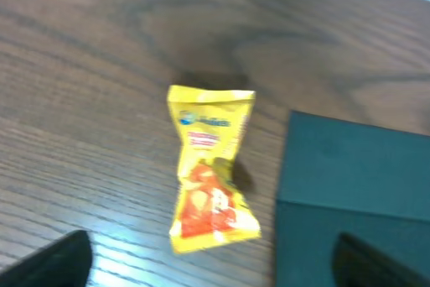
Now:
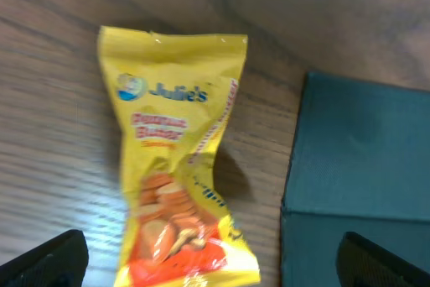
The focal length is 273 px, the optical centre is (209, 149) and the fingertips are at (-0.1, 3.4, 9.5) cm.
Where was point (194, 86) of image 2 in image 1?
[222, 118]
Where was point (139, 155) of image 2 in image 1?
[190, 155]
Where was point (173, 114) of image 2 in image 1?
[210, 133]
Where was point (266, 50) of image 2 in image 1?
[265, 98]
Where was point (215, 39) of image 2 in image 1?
[235, 93]
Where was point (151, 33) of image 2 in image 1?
[198, 89]
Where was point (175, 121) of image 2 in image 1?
[212, 136]
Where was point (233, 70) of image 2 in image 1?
[245, 110]
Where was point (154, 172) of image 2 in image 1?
[199, 164]
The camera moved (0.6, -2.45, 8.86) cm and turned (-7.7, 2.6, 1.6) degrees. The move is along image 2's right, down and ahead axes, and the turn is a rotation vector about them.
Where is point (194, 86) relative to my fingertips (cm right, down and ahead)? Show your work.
In image 1: (222, 118)
Lens distortion: small
Corrected for the turn = (222, 118) rotated by (7.7, -2.6, -1.6) degrees = (208, 80)
Shift in x = 208 - 194 = 14 px
Pixels from centre = 208 - 209 = -1 px
Depth = (focal length * move right - pixels from centre * move ahead) / shift = (273 * 0.6 - (-1) * 8.86) / 14 = (163.8 - (-8.86)) / 14 = 172.66 / 14 = 12.3 cm
Right of the camera = (x - centre x) * depth / focal length = (194 - 209) * 12.3 / 273 = -0.7 cm
Down from the camera = (y - centre y) * depth / focal length = (86 - 149) * 12.3 / 273 = -2.8 cm
Offset = (right, down, depth) - fingertips = (-0.7, -2.8, 12.3) - (-0.1, 3.4, 9.5) = (-0.6, -6.2, 2.8) cm
Between the fingers? no
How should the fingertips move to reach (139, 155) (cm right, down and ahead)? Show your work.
In image 1: (190, 155)
Lens distortion: small
Corrected for the turn = (190, 155) rotated by (7.7, -2.6, -1.6) degrees = (177, 119)
Shift in x = 177 - 139 = 38 px
Pixels from centre = 177 - 209 = -32 px
Depth = (focal length * move right - pixels from centre * move ahead) / shift = (273 * 0.6 - (-32) * 8.86) / 38 = (163.8 - (-283.52)) / 38 = 447.32 / 38 = 11.8 cm
Right of the camera = (x - centre x) * depth / focal length = (139 - 209) * 11.8 / 273 = -3.0 cm
Down from the camera = (y - centre y) * depth / focal length = (155 - 149) * 11.8 / 273 = 0.3 cm
Offset = (right, down, depth) - fingertips = (-3.0, 0.3, 11.8) - (-0.1, 3.4, 9.5) = (-2.9, -3.1, 2.3) cm
Between the fingers? no
